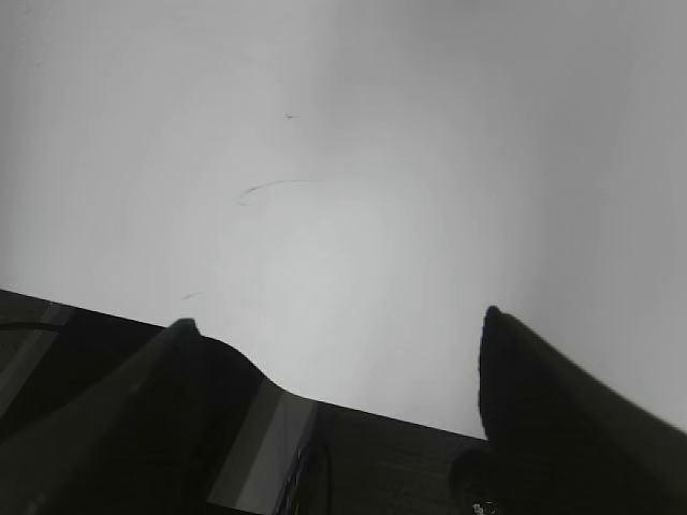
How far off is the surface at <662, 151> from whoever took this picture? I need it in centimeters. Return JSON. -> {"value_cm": 29.2}
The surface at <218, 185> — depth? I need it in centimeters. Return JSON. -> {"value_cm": 30.7}
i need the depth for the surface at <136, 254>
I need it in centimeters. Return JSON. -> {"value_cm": 31.8}
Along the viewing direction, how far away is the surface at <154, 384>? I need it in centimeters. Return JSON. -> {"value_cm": 9.1}
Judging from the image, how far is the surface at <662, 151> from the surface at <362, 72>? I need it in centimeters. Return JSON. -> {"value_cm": 17.1}
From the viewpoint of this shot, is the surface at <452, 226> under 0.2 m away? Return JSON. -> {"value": false}
